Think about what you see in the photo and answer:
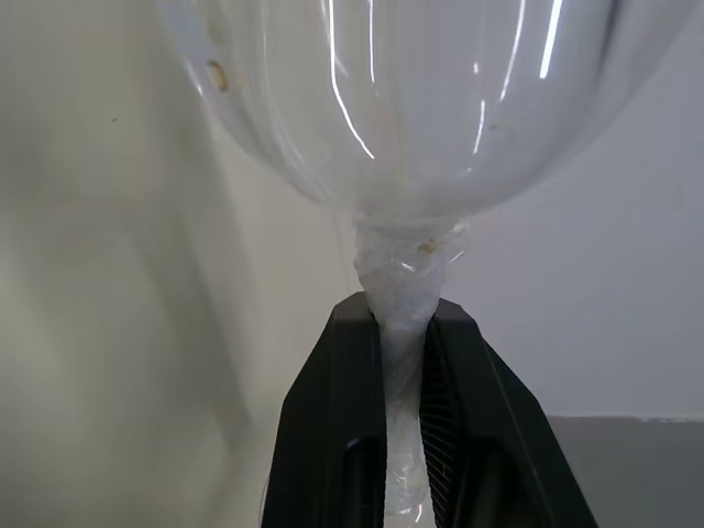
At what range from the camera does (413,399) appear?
3.15 inches

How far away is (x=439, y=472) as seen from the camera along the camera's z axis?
0.071 metres

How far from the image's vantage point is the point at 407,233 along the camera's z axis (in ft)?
0.251

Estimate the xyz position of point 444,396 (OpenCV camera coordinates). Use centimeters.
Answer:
(1.5, 2.1, 6.7)

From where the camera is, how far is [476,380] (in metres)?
0.065

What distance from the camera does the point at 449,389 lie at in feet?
0.216

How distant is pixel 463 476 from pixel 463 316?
0.090 feet

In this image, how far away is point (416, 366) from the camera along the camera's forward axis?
77 mm

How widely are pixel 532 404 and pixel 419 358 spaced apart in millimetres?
19

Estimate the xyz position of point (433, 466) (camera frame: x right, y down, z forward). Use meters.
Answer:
(0.015, 0.035, 0.073)

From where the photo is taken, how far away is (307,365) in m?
0.070

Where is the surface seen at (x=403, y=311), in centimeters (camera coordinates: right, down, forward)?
(1.0, 0.9, 7.5)

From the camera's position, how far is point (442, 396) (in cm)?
6.8

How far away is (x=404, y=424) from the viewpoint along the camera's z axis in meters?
0.082

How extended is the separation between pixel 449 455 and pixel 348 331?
25 mm
